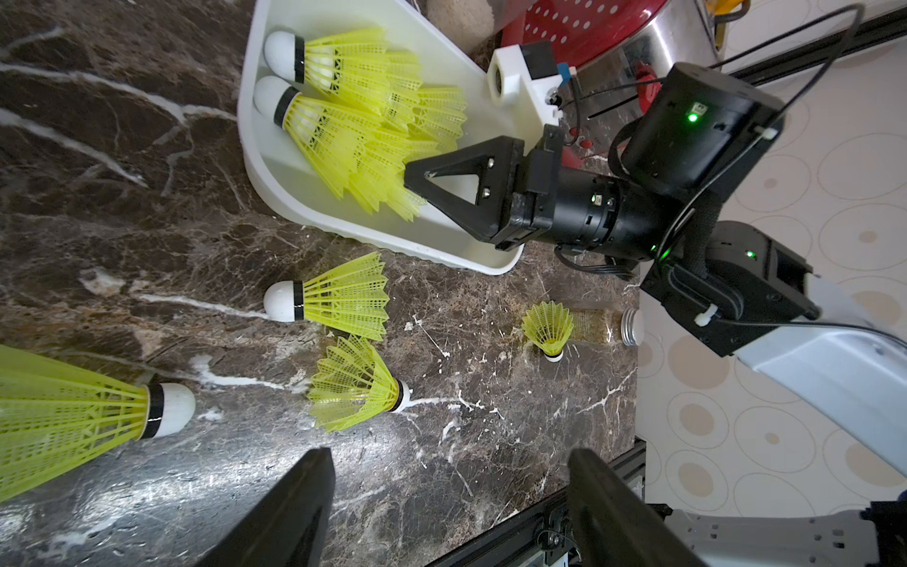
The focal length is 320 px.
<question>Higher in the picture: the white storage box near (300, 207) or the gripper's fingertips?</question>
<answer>The white storage box near (300, 207)</answer>
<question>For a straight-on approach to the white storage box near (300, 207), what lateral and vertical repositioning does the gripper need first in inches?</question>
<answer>left: 3.3 and up: 1.7</answer>
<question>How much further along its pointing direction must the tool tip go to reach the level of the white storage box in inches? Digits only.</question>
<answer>4.5</answer>
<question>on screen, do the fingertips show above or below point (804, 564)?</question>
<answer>Above</answer>
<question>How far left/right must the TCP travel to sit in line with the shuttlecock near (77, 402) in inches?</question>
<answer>left: 6.4</answer>
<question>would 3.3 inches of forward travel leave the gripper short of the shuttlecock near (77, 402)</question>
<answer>No</answer>
